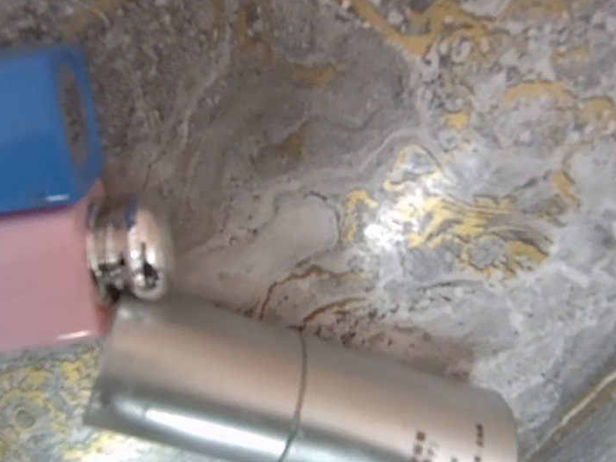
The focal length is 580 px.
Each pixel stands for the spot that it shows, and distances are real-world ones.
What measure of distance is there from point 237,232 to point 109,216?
0.086 feet

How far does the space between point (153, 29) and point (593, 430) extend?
0.399 ft

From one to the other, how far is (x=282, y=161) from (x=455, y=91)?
3.2 cm

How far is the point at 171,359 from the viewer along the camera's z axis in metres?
0.092

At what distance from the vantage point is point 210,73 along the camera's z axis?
9.5cm

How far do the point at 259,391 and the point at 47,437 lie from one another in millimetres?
52

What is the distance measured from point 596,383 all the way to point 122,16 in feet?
0.385

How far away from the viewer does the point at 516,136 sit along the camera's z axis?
106 mm

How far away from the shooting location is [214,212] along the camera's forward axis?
104 mm

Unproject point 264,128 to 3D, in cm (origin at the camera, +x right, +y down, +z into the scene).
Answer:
(-0.8, -1.6, 9.9)

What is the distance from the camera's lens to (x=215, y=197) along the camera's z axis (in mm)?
103

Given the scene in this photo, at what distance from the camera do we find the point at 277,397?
96mm

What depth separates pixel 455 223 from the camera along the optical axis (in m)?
0.111

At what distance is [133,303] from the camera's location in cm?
9.1

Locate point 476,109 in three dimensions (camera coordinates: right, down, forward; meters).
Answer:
(0.029, -0.020, 0.103)

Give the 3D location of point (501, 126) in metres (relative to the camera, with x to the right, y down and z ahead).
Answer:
(0.034, -0.017, 0.105)

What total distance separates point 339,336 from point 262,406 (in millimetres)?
27

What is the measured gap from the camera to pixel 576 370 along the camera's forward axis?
0.127 meters
